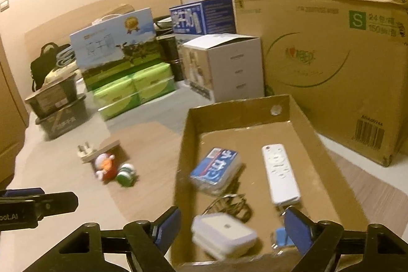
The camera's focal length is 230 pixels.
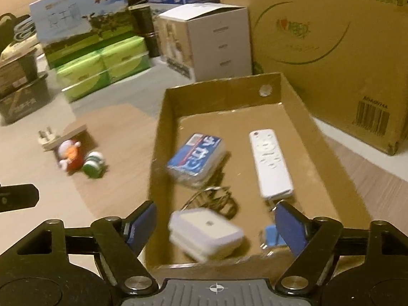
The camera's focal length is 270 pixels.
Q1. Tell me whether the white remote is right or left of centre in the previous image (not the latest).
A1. right

